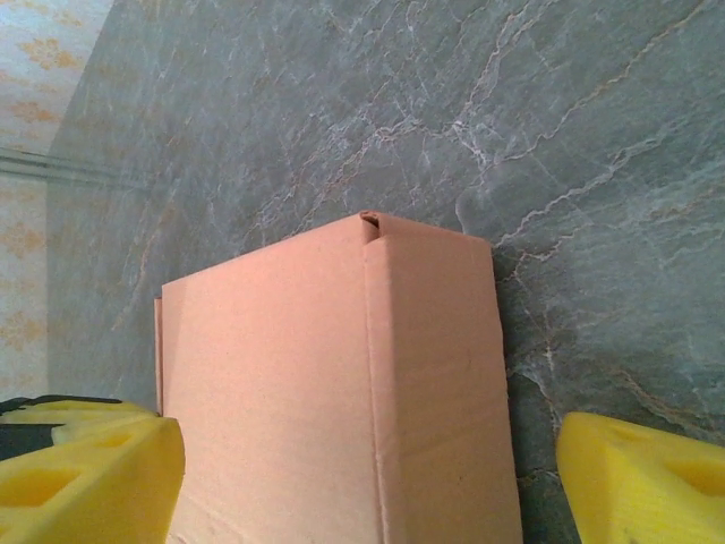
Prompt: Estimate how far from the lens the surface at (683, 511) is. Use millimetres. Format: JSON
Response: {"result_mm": 59}

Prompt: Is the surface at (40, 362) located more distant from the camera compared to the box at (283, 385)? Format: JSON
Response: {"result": true}

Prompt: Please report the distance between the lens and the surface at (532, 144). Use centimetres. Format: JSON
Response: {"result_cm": 11.6}

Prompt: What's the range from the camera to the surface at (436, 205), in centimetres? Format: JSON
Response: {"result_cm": 13.8}

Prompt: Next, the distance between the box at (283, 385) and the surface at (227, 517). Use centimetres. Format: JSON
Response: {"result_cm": 5.6}

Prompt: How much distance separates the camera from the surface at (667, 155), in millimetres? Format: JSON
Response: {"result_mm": 94}

